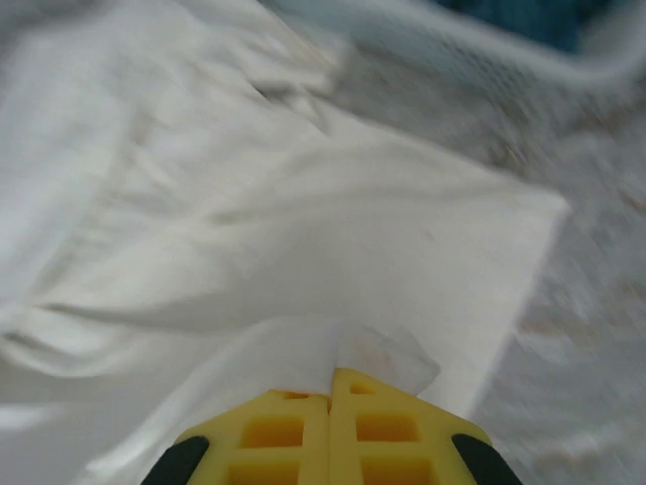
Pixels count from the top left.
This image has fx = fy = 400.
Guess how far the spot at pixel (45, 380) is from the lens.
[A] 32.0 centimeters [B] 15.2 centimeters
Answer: [A]
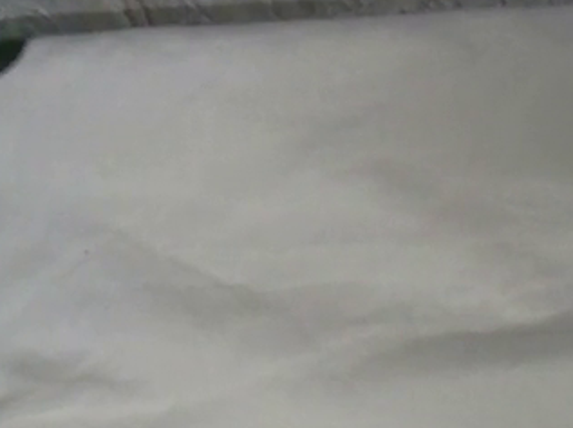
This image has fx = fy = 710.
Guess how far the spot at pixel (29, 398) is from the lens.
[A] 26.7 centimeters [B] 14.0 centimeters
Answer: [A]
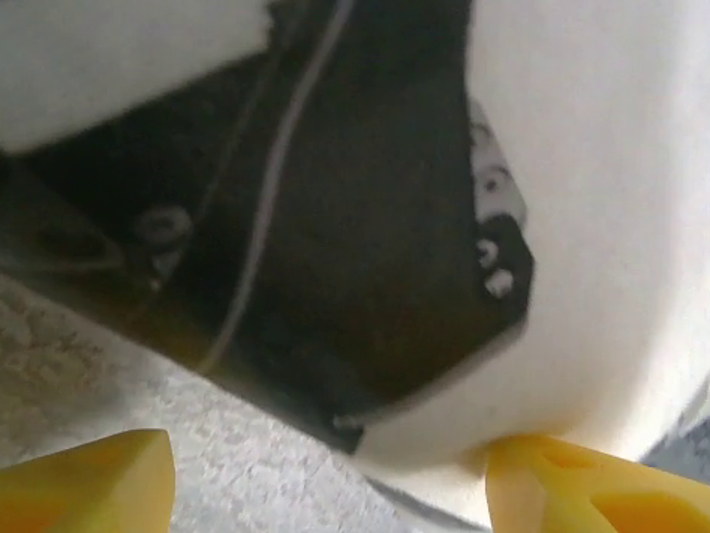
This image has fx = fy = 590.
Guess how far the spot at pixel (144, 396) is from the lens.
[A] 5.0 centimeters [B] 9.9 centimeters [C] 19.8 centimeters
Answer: [B]
